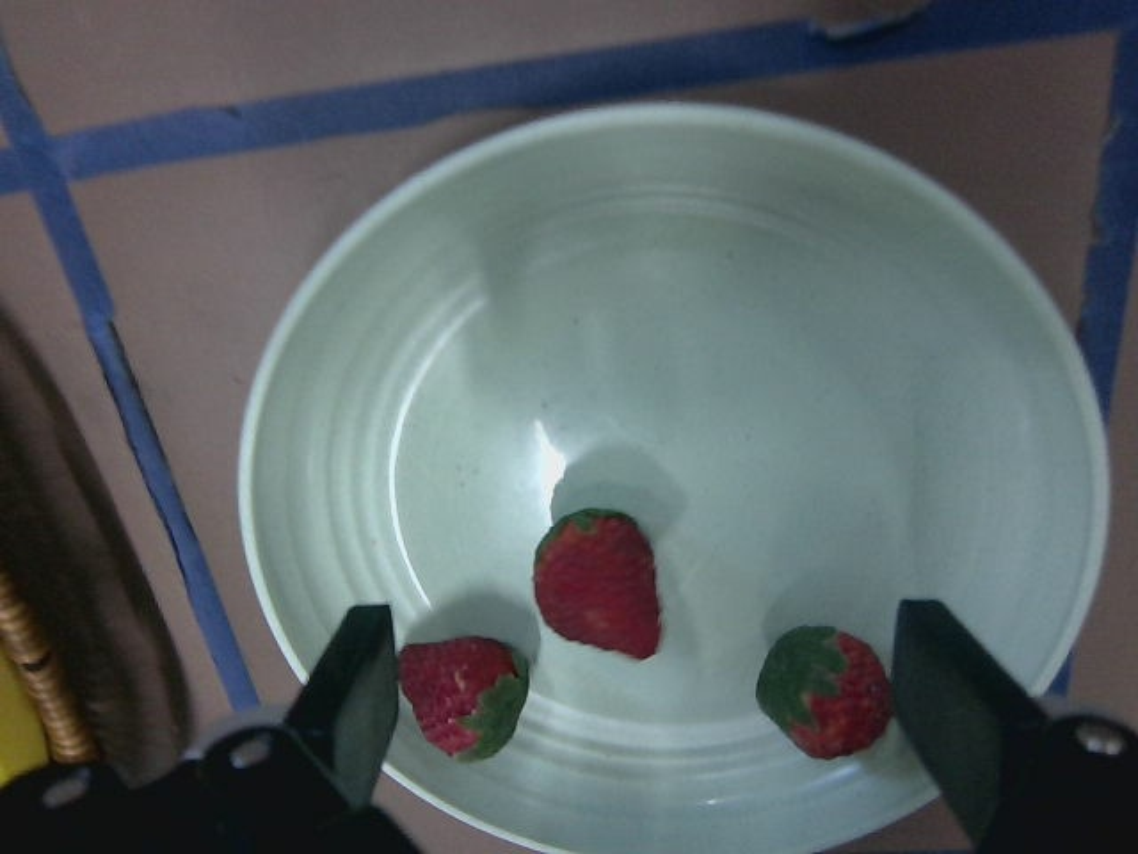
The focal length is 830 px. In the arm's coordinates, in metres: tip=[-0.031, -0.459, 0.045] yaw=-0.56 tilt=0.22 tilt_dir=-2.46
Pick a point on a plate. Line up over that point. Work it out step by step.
Plate: at (708, 321)
Where the gripper would land: (648, 497)
Gap right in the picture ≈ 0.013 m
Gap up in the picture ≈ 0.046 m
Picture right, in the arm's axes = (cos(yaw), sin(yaw)) = (cos(-0.56), sin(-0.56)) = (0.847, -0.531)
Picture up, in the arm's axes = (-sin(yaw), cos(yaw)) = (0.531, 0.847)
Move = gap right · picture right + gap up · picture up = 0.013 · (0.847, -0.531) + 0.046 · (0.531, 0.847) = (0.035, 0.032) m
New position = tip + move = (-0.031, -0.459) + (0.035, 0.032) = (0.004, -0.427) m
Length of the move = √(0.035² + 0.032²) = 0.047 m
Lined up already (within 0.02 m)? 0.047 ≥ 0.02, so no
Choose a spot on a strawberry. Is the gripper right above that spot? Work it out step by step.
Strawberry: at (594, 561)
Where the gripper would land: (648, 497)
Gap right in the picture ≈ -0.012 m
Gap up in the picture ≈ -0.010 m
Picture right, in the arm's axes = (cos(yaw), sin(yaw)) = (cos(-0.56), sin(-0.56)) = (0.847, -0.531)
Picture up, in the arm's axes = (-sin(yaw), cos(yaw)) = (0.531, 0.847)
Move = gap right · picture right + gap up · picture up = -0.012 · (0.847, -0.531) + (-0.010) · (0.531, 0.847) = (-0.015, -0.002) m
New position = tip + move = (-0.031, -0.459) + (-0.015, -0.002) = (-0.046, -0.461) m
Length of the move = √((-0.015)² + (-0.002)²) = 0.015 m
Lined up (within 0.02 m)? 0.015 < 0.02, so yes
